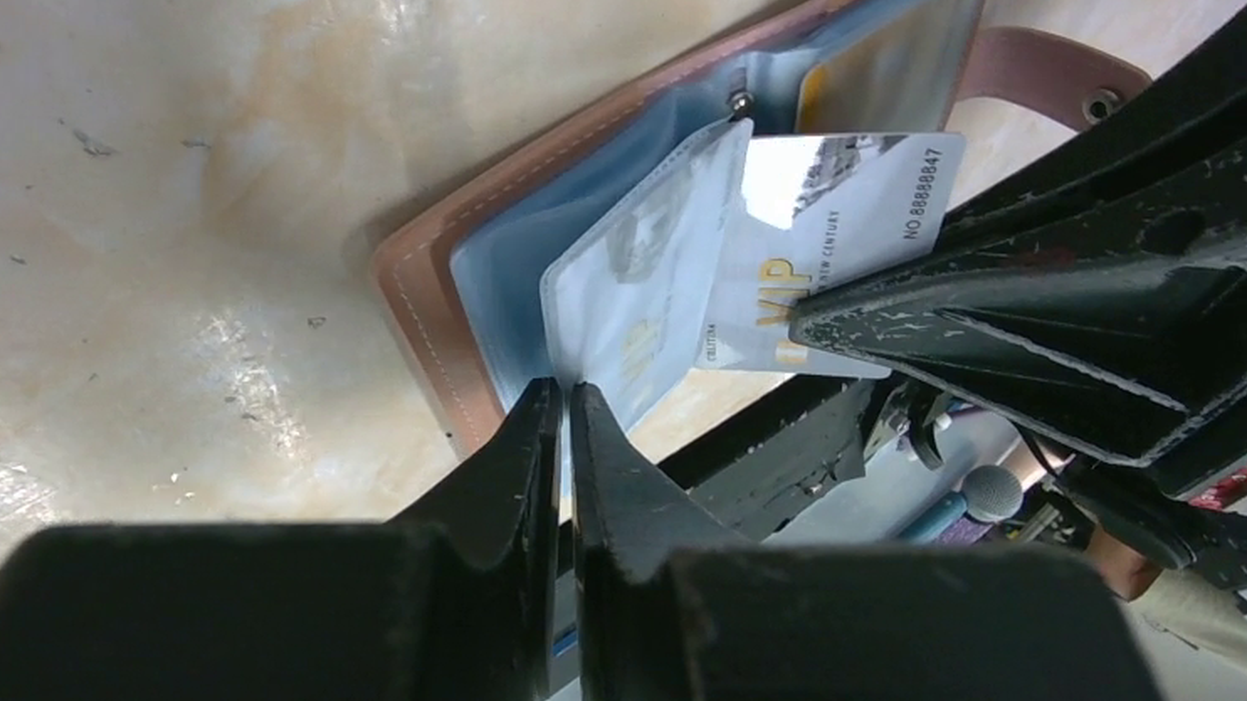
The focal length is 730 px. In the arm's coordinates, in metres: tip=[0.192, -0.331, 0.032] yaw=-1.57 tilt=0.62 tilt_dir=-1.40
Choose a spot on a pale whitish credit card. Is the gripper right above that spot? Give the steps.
Pale whitish credit card: pixel (839, 205)
Where the gripper would land: (511, 345)
Error right in the image ~ 0.068 m
Error up in the image ~ 0.026 m
Image right, in the arm's axes = (cos(yaw), sin(yaw)) = (cos(-1.57), sin(-1.57)) = (0.001, -1.000)
Image up, in the arm's axes = (-sin(yaw), cos(yaw)) = (1.000, 0.001)
Move = error right * image right + error up * image up = 0.068 * (0.001, -1.000) + 0.026 * (1.000, 0.001) = (0.026, -0.068) m
New position = tip + move = (0.192, -0.331) + (0.026, -0.068) = (0.218, -0.399) m
Length of the move = sqrt(0.026**2 + (-0.068)**2) = 0.073 m
Lined up (within 0.02 m)? 0.073 >= 0.02, so no
